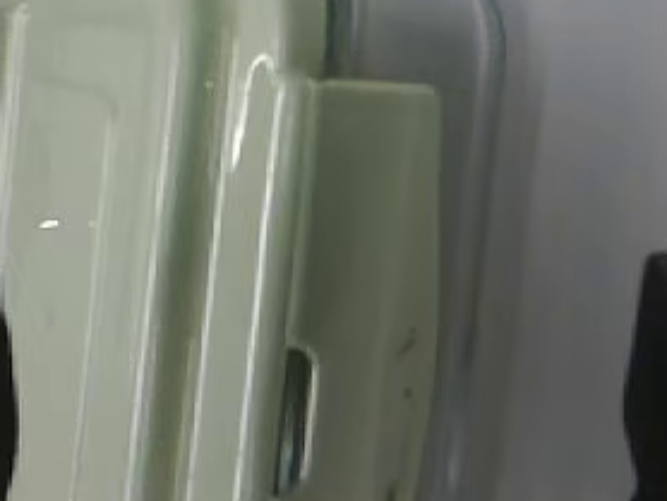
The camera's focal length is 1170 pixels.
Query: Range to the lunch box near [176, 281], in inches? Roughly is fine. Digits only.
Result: 6
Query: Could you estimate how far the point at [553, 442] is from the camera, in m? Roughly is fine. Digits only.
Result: 0.18
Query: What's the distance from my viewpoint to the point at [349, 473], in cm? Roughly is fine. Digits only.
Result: 16
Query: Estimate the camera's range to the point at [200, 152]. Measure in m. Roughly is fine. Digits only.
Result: 0.15
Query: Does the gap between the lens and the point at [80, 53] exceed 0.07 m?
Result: Yes
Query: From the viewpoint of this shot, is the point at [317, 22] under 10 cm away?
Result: No
